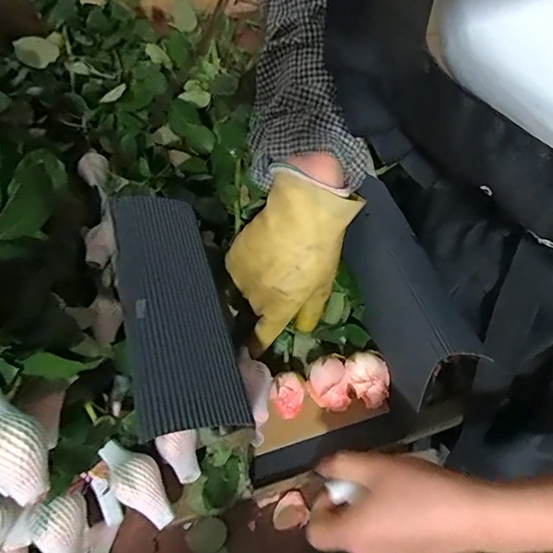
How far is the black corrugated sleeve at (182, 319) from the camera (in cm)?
33.0
